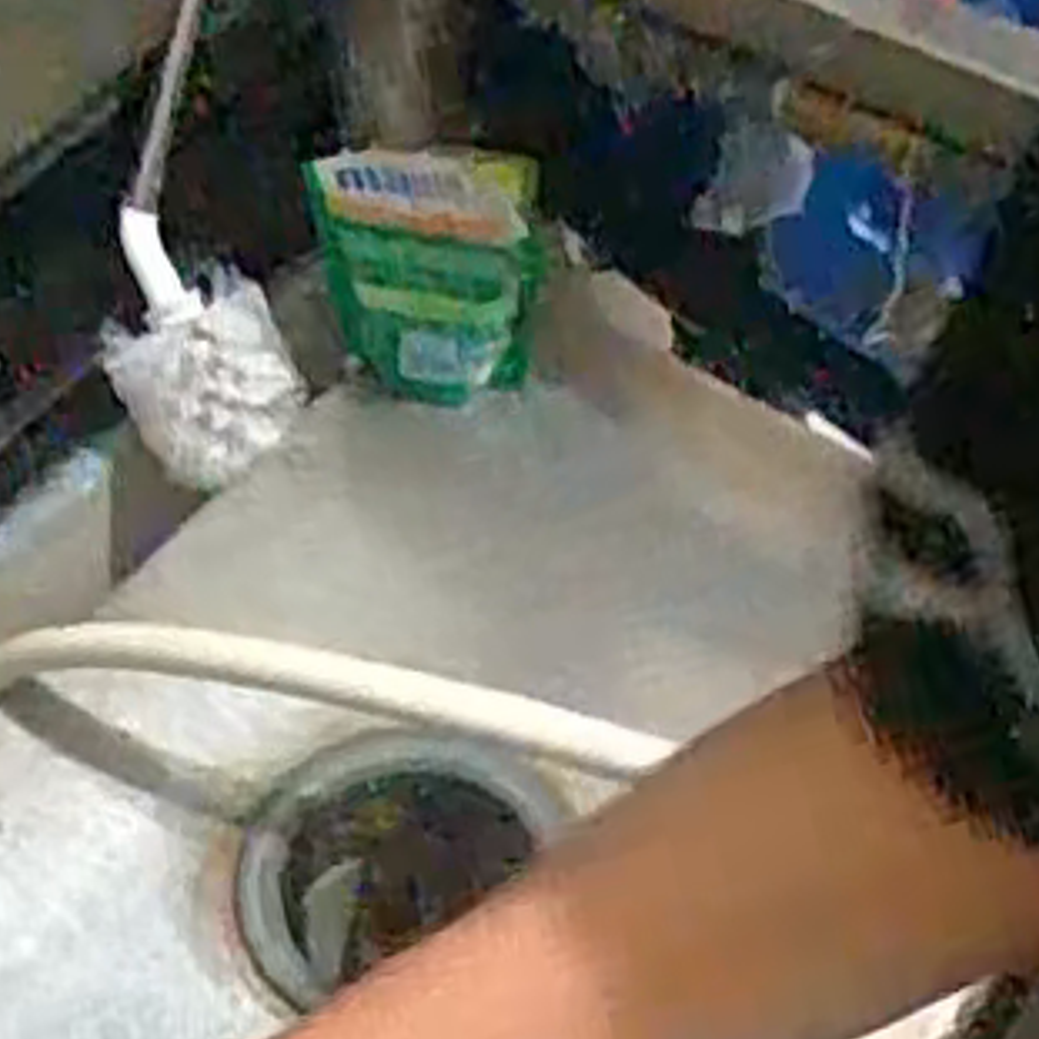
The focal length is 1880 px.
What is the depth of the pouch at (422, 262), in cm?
79.3
